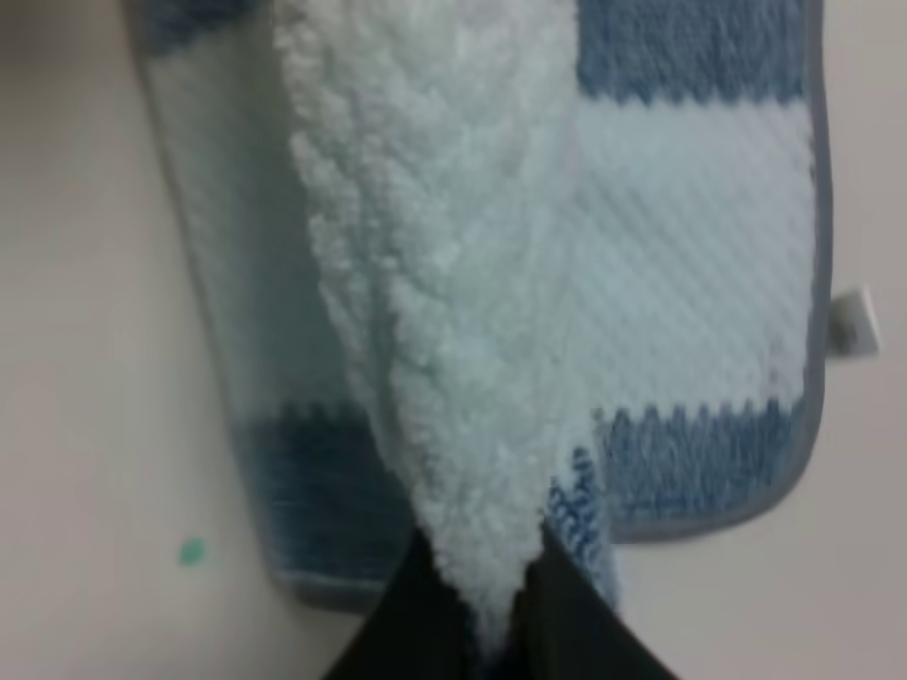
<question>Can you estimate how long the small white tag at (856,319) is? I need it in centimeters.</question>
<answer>~1.9 centimeters.</answer>
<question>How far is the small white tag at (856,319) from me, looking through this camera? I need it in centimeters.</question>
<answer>~24.6 centimeters.</answer>
